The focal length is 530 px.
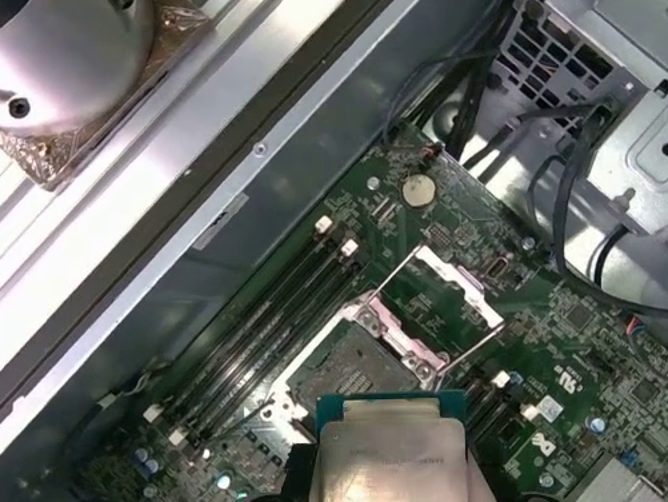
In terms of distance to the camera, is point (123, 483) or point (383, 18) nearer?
point (383, 18)

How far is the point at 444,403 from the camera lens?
16.3 centimetres

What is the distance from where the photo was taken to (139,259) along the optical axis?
178 mm

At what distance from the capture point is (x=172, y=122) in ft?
1.198

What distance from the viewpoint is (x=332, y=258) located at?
1.051ft

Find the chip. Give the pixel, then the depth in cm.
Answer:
[388,490], 15.1 cm

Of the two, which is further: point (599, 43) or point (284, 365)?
point (284, 365)

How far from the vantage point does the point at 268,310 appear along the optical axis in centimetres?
31.7

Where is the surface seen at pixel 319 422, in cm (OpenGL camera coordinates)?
(-0.4, -5.1, -15.6)

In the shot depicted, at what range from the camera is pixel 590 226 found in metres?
0.326

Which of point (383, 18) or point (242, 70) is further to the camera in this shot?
point (242, 70)

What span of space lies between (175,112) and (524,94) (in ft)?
0.755

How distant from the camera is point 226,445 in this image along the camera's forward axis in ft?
1.038

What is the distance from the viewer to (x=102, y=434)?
31.0cm

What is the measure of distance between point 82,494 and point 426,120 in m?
0.310

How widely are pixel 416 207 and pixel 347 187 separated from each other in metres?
0.044

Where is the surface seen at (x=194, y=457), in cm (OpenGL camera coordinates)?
(-8.3, -12.2, -31.5)

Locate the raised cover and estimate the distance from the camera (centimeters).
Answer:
(462,285), 31.4 centimeters

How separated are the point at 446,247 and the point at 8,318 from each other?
0.961ft
